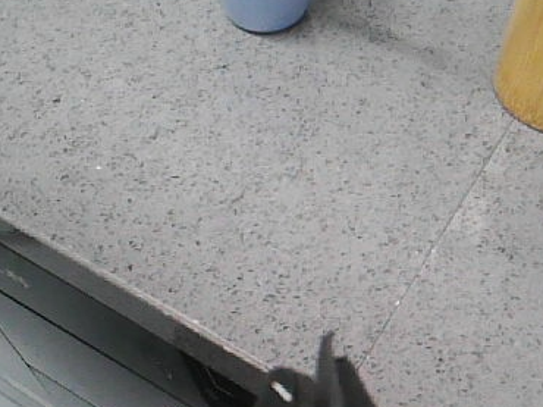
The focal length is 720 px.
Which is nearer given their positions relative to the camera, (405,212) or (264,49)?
(405,212)

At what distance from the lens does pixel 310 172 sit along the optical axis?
1.275 ft

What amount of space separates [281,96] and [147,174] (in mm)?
92

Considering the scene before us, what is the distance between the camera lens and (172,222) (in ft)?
1.218

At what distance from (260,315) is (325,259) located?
44mm

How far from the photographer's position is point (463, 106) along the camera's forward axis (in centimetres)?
41.4

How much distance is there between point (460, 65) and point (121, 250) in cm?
22.8

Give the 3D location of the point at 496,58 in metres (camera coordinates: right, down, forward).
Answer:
(0.136, -0.088, 0.436)

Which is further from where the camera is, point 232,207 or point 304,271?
point 232,207

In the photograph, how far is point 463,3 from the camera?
0.468m

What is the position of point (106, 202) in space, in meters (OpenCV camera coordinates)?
(-0.086, -0.001, 0.381)

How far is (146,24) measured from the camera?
466mm

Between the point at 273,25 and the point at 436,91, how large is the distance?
0.108 meters

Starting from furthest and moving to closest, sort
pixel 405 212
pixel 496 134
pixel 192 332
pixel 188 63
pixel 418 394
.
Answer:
1. pixel 188 63
2. pixel 496 134
3. pixel 405 212
4. pixel 192 332
5. pixel 418 394

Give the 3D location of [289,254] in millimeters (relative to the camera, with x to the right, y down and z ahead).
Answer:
(9, 26, 357)

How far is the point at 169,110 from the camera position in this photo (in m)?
0.420

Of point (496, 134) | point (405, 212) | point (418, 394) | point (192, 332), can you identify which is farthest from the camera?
point (496, 134)

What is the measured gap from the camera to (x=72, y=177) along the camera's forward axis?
1.286 feet

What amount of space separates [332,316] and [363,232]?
0.166 feet

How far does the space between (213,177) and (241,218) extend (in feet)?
0.105

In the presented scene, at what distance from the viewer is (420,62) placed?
43.7cm

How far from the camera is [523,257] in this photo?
35.1cm

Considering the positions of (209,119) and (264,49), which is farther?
(264,49)
